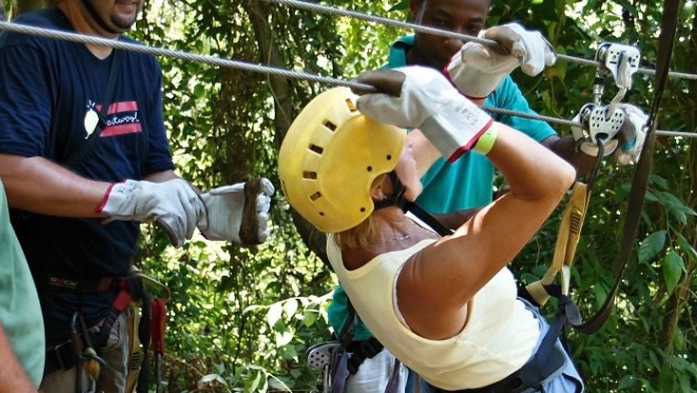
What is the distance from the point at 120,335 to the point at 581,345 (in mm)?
1693

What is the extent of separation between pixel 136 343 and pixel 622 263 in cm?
118

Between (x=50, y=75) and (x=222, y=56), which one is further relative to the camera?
(x=222, y=56)

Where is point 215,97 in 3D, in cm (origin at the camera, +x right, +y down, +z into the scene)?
(-61, -46, 529)

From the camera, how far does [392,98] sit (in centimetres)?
192

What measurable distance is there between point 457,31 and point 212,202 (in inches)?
29.4

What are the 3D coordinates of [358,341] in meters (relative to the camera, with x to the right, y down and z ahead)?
(0.02, 0.36, 2.83)

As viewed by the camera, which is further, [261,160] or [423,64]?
[261,160]

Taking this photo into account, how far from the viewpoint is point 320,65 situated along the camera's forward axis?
17.4 feet

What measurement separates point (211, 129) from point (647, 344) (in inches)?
92.9

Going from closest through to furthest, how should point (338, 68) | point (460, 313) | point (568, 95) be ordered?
point (460, 313), point (568, 95), point (338, 68)

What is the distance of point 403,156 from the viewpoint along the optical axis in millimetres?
2254

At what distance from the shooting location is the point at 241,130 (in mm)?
5271

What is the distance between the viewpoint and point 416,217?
2.29m

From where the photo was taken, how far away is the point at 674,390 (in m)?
3.90

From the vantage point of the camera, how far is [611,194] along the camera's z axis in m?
3.76

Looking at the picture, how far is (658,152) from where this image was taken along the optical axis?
4.11 metres

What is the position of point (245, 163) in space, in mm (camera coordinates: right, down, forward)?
(-474, -155, 5316)

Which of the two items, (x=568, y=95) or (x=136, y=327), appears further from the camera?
(x=568, y=95)

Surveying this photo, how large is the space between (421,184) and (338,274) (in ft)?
1.21

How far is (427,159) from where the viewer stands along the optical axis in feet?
8.15

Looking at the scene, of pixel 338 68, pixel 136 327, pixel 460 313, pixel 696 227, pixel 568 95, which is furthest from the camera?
pixel 338 68

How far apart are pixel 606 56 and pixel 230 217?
2.95 ft
